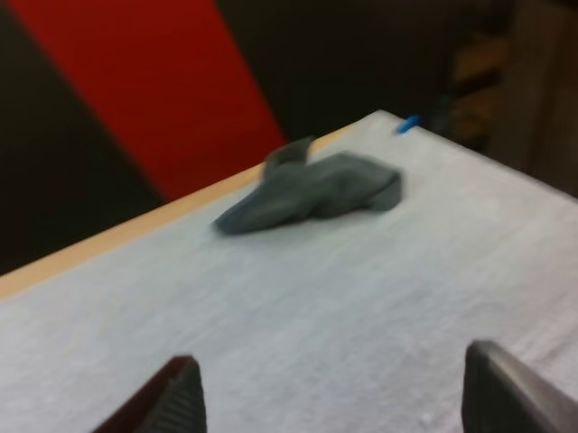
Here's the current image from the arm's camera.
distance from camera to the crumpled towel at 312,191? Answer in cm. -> 63.8 cm, roughly.
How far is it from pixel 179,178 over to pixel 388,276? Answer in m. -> It comes to 0.579 m.
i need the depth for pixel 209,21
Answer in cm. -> Looks like 91.6 cm.
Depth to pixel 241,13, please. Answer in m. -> The depth is 0.942 m.
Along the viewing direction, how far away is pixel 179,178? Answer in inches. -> Approximately 41.1 in.
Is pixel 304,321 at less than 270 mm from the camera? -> No
